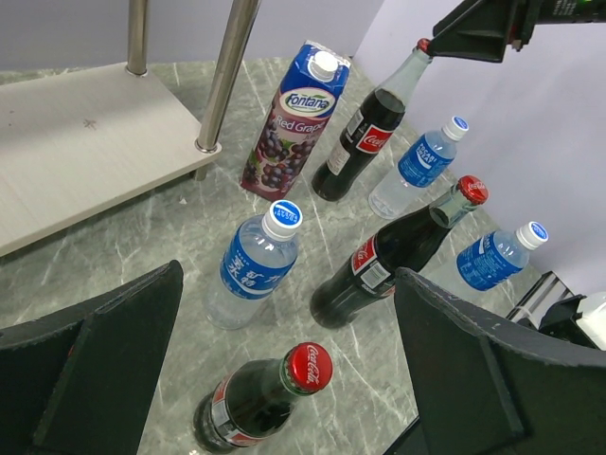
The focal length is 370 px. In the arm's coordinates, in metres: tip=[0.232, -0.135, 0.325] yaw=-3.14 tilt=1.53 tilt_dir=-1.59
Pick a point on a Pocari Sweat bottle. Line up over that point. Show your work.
Pocari Sweat bottle: pixel (261, 253)
Spot straight below the gripper: (181, 414)
Error right in the image ~ 0.027 m
Error up in the image ~ 0.104 m
Image right, in the arm's axes = (cos(yaw), sin(yaw)) = (cos(-3.14), sin(-3.14)) = (-1.000, -0.002)
Image up, in the arm's axes = (-sin(yaw), cos(yaw)) = (0.002, -1.000)
Move = error right * image right + error up * image up = 0.027 * (-1.000, -0.002) + 0.104 * (0.002, -1.000) = (-0.027, -0.104) m
Goal = tip + move = (0.232, -0.135) + (-0.027, -0.104) = (0.205, -0.239) m
Distance to move = sqrt((-0.027)**2 + (-0.104)**2) = 0.107 m
Lined up already (within 0.02 m)? 0.107 >= 0.02, so no
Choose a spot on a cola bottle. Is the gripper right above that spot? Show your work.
Cola bottle: pixel (411, 239)
Spot straight below the gripper: (181, 414)
Error right in the image ~ 0.162 m
Error up in the image ~ 0.132 m
Image right, in the arm's axes = (cos(yaw), sin(yaw)) = (cos(-3.14), sin(-3.14)) = (-1.000, -0.002)
Image up, in the arm's axes = (-sin(yaw), cos(yaw)) = (0.002, -1.000)
Move = error right * image right + error up * image up = 0.162 * (-1.000, -0.002) + 0.132 * (0.002, -1.000) = (-0.162, -0.132) m
Goal = tip + move = (0.232, -0.135) + (-0.162, -0.132) = (0.070, -0.267) m
Distance to move = sqrt((-0.162)**2 + (-0.132)**2) = 0.209 m
Lined up (within 0.02 m)? 0.209 >= 0.02, so no
